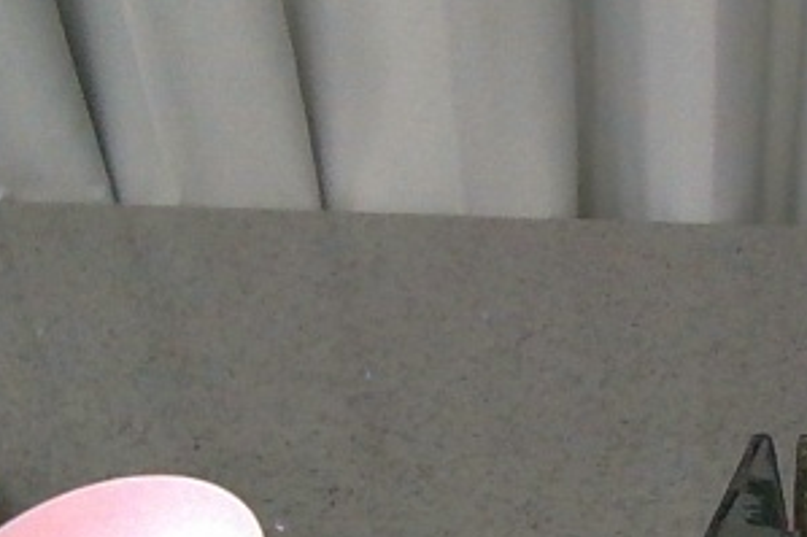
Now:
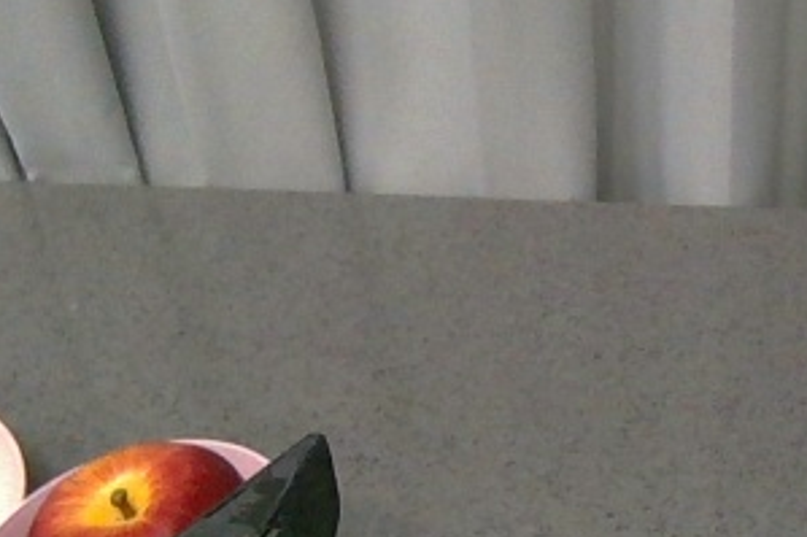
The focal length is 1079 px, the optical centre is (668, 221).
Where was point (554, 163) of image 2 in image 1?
[534, 178]
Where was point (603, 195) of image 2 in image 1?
[584, 212]
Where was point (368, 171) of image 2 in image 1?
[344, 187]
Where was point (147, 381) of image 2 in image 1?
[114, 409]
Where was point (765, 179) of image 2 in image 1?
[748, 194]
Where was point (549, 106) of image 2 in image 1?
[528, 121]
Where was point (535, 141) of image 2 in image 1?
[515, 157]
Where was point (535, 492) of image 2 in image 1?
[513, 524]
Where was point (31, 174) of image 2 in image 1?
out of view
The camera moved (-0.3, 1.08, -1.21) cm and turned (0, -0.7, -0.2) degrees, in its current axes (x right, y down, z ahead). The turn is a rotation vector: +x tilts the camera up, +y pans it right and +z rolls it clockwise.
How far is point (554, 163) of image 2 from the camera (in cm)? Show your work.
Same point in image 1: (534, 178)
Lens distortion: small
Without the rotation = (534, 178) rotated by (0, 0.7, 0.2) degrees = (548, 178)
Parallax in y = 178 - 163 = 15 px
Pixels from centre = 178 - 221 = -43 px
Depth = (focal length · move down - pixels from centre · move ahead) / parallax = (1079 · 1.08 - (-43) · (-1.21)) / 15 = (1165.32 - 52.03) / 15 = 1113.29 / 15 = 74.2 cm
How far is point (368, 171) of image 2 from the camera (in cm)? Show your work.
Same point in image 1: (344, 187)
Lens distortion: small
Without the rotation = (344, 187) rotated by (0, 0.7, 0.2) degrees = (358, 186)
Parallax in y = 186 - 171 = 15 px
Pixels from centre = 186 - 221 = -35 px
Depth = (focal length · move down - pixels from centre · move ahead) / parallax = (1079 · 1.08 - (-35) · (-1.21)) / 15 = (1165.32 - 42.35) / 15 = 1122.97 / 15 = 74.9 cm
